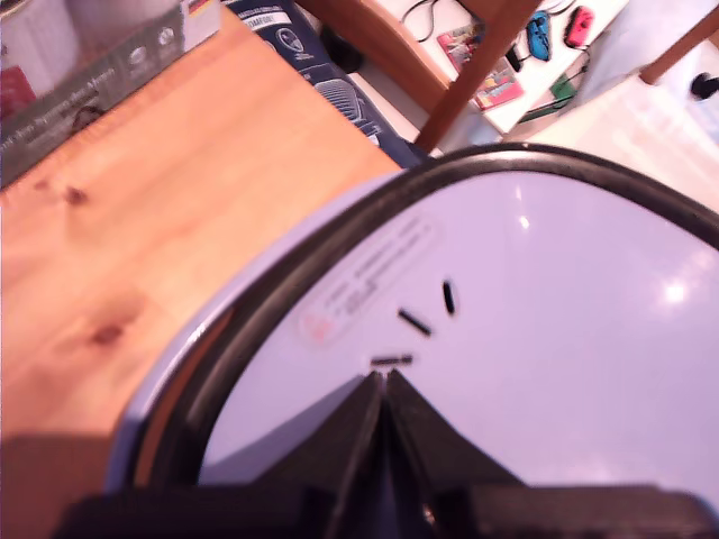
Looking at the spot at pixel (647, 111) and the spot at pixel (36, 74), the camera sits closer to the spot at pixel (36, 74).
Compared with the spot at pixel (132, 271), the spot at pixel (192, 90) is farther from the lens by 0.06 m.
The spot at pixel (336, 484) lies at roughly 0.08 m from the camera.
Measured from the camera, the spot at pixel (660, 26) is 1.33 m away.
